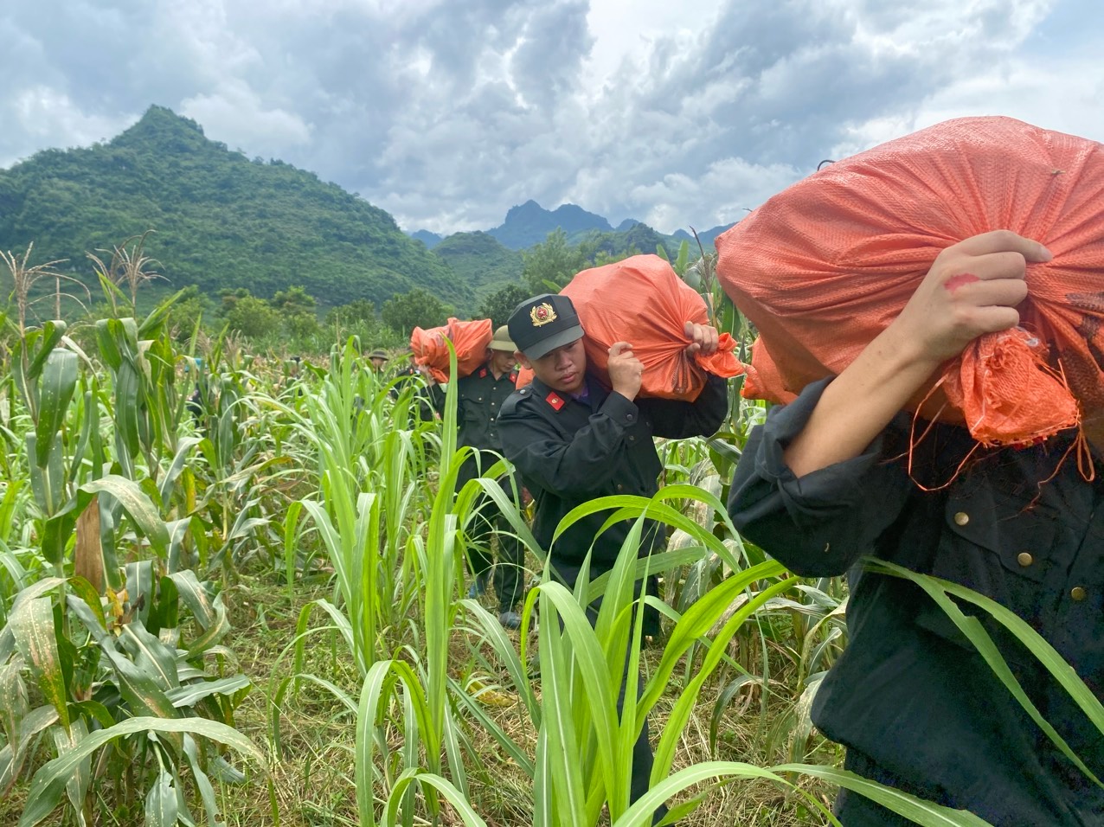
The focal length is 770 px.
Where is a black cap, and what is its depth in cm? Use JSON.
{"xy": [544, 324], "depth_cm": 253.5}
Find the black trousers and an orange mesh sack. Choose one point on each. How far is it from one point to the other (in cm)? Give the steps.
Black trousers: pixel (643, 739), depth ≈ 205.0 cm
Orange mesh sack: pixel (647, 323), depth ≈ 244.5 cm
Gap in the image plane ≈ 115.0 cm
Depth gap = 244.5 - 205.0 = 39.5 cm
Total distance = √(gap in the image plane² + depth gap²) = √(115.0² + 39.5²) = 121.6 cm
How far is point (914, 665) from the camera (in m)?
1.23
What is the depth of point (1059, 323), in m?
1.03
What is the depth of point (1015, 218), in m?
1.04
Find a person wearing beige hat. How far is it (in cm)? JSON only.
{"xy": [484, 455], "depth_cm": 465.7}
